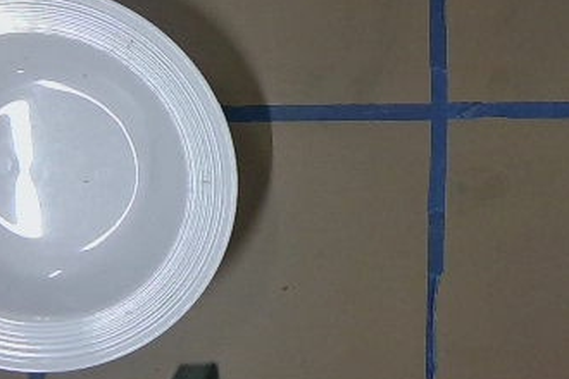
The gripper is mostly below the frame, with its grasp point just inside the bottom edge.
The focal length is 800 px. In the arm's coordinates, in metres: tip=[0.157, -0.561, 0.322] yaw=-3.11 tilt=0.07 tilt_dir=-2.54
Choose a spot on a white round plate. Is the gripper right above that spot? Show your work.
White round plate: pixel (42, 157)
Going straight down, the gripper lands at: (391, 143)
Offset right in the picture ≈ -0.204 m
Offset up in the picture ≈ -0.001 m
Picture right, in the arm's axes = (cos(yaw), sin(yaw)) = (cos(-3.11), sin(-3.11)) = (-1.000, -0.032)
Picture up, in the arm's axes = (-sin(yaw), cos(yaw)) = (0.032, -1.000)
Move = offset right * picture right + offset up * picture up = -0.204 * (-1.000, -0.032) + (-0.001) * (0.032, -1.000) = (0.204, 0.008) m
Goal = tip + move = (0.157, -0.561) + (0.204, 0.008) = (0.361, -0.553) m
Distance to move = sqrt(0.204^2 + 0.008^2) = 0.204 m
Lined up (within 0.02 m)? 0.204 >= 0.02, so no
